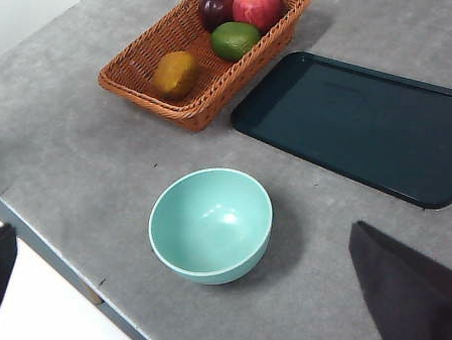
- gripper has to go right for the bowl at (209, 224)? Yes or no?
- yes
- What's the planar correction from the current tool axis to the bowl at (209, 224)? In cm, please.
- right: 2.8 cm and down: 19.8 cm
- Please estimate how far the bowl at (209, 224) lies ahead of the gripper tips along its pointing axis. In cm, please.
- 30.7 cm
